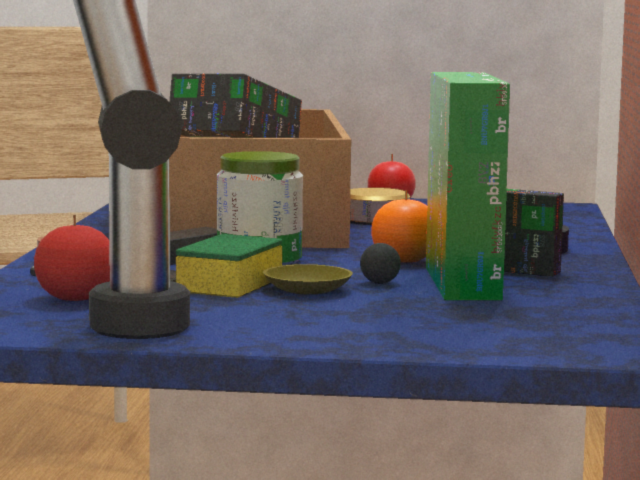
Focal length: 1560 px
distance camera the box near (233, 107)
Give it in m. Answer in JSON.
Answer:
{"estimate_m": 1.79}
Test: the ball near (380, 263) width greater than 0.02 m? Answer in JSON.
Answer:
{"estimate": true}
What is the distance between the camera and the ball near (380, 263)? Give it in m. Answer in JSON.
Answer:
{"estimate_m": 1.50}
